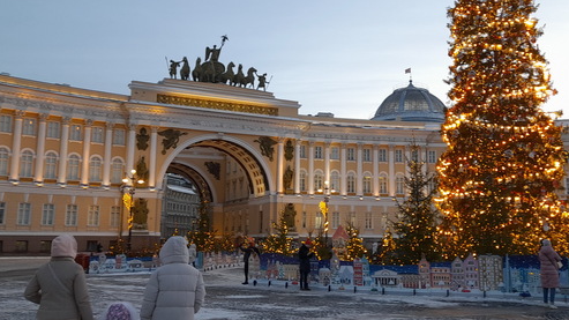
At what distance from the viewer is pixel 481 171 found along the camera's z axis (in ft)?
73.2

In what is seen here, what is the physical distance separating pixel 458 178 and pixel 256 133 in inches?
1361

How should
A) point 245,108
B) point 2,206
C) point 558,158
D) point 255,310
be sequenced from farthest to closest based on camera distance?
point 245,108, point 2,206, point 558,158, point 255,310

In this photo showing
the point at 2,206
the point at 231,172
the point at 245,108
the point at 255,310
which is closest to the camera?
the point at 255,310

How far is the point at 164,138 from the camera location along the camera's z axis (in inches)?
2084

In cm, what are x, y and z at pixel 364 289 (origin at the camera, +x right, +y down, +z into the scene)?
(299, 484, 2150)

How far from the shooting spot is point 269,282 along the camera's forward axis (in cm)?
2450

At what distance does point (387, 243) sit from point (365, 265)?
149 inches

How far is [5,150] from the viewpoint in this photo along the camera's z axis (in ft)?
157

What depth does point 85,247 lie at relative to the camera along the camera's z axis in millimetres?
49802

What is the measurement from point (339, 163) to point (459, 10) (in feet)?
125

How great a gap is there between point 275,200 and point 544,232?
36453 millimetres

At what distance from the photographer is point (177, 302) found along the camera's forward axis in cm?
559

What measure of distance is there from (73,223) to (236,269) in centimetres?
1932

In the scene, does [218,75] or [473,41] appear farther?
[218,75]

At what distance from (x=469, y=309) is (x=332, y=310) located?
12.5 feet

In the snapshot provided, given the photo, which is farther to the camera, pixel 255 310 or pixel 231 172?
pixel 231 172

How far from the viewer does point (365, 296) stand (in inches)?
768

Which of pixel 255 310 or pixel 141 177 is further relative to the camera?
pixel 141 177

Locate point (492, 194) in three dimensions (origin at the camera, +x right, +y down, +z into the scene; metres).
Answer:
(8.04, 1.35, 21.76)

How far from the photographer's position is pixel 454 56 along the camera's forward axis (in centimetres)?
2419

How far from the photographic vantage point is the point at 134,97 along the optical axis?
5238cm

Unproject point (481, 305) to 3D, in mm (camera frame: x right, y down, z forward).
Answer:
(5784, 4267, 16554)
